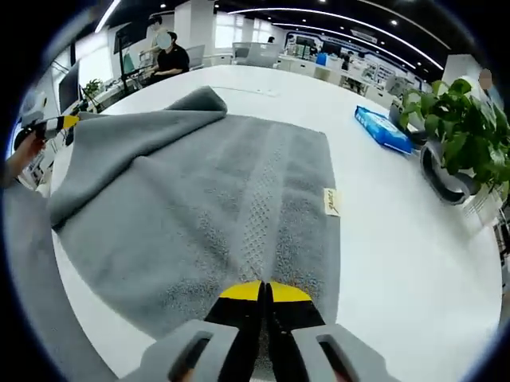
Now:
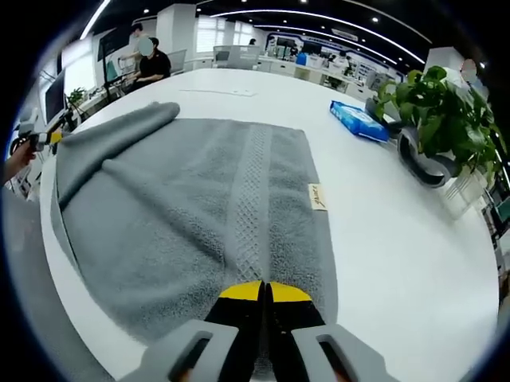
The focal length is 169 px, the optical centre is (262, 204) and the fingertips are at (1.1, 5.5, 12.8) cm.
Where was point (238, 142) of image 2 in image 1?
[258, 140]
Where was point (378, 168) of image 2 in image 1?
[398, 179]
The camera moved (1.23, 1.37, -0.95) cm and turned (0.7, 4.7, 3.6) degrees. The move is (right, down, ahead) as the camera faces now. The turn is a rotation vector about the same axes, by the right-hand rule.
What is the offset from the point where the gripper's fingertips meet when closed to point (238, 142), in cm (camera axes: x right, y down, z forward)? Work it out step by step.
In image 1: (258, 140)
Lens distortion: small
Corrected for the turn = (258, 140) rotated by (-0.7, -4.7, -3.6) degrees = (240, 143)
Disparity in x = 240 - 238 = 2 px, too small to triangulate
Estimated depth ≈ 22.0 cm
Right of the camera ≈ -3.3 cm
Down from the camera ≈ -8.5 cm
Offset = (right, down, depth) - fingertips = (-3.3, -8.5, 22.0) - (1.1, 5.5, 12.8) = (-4.4, -14.0, 9.2) cm
Between the fingers? no
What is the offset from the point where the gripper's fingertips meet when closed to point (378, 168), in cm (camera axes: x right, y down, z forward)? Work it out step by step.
In image 1: (398, 179)
Lens distortion: too large to triangulate
Estimated depth ≈ 24.5 cm
Right of the camera ≈ 20.7 cm
Down from the camera ≈ -6.4 cm
Offset = (right, down, depth) - fingertips = (20.7, -6.4, 24.5) - (1.1, 5.5, 12.8) = (19.6, -11.9, 11.7) cm
Between the fingers? no
